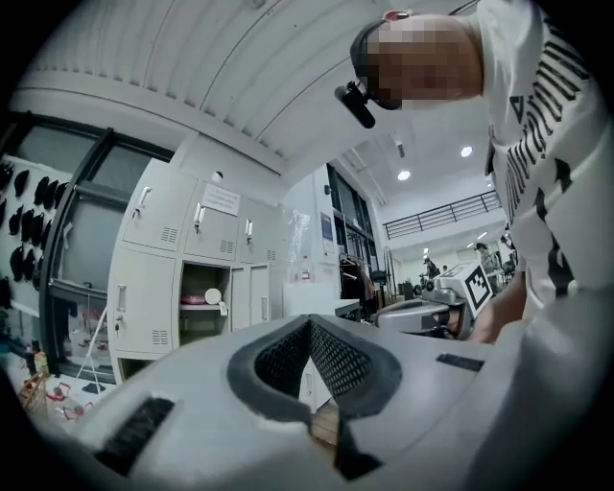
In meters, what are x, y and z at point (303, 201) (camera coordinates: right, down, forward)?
(-0.060, -0.626, 2.077)

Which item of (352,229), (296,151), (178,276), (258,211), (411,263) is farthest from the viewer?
(411,263)

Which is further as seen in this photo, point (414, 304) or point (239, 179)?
point (239, 179)

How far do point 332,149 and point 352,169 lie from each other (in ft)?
11.92

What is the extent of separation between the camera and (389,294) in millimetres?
3866

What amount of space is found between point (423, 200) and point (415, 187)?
27.94 inches

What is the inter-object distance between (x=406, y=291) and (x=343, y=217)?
10.262ft

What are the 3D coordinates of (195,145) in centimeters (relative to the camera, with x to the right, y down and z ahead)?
(-110.2, -97.3, 103.5)

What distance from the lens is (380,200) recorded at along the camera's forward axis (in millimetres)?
5910

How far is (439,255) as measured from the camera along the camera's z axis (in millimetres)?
4574

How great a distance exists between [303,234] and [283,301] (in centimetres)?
62.0

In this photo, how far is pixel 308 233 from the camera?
1360 mm

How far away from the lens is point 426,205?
474.4cm

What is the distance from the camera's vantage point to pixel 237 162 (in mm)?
1378

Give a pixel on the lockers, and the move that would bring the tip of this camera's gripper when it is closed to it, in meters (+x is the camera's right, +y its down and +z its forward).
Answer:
(191, 269), offset (-0.810, 0.125, 0.721)

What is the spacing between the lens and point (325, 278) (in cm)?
200.4

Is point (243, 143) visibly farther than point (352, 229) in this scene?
No

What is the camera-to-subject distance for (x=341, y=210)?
3.50 meters
